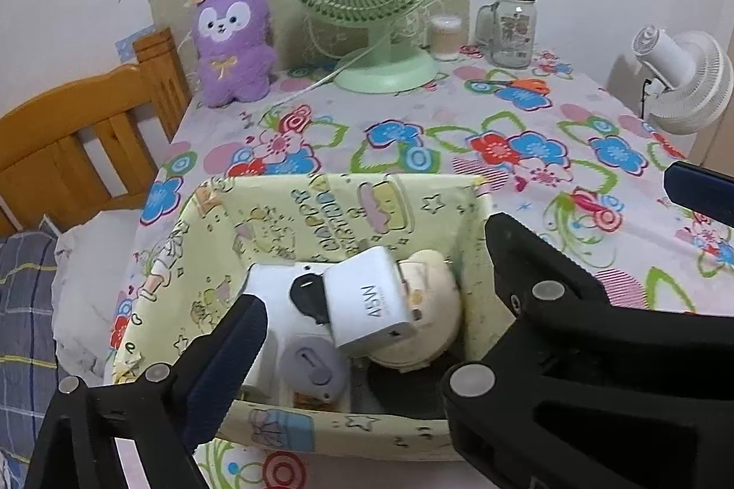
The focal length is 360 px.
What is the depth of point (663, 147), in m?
0.41
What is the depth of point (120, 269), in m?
0.35
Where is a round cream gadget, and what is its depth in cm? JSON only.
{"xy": [433, 297], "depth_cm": 21.8}
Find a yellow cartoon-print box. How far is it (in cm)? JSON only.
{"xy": [232, 224], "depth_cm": 24.4}
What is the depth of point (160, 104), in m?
0.53
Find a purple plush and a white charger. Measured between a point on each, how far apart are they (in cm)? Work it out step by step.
Purple plush: pixel (235, 55), depth: about 47.4 cm
White charger: pixel (365, 292), depth: about 20.5 cm
Difference across the image: about 35.9 cm
Depth difference = 47.4 - 20.5 = 26.9 cm
Straight-line distance = sqrt(difference across the image^2 + depth difference^2) = sqrt(35.9^2 + 26.9^2) = 44.9 cm
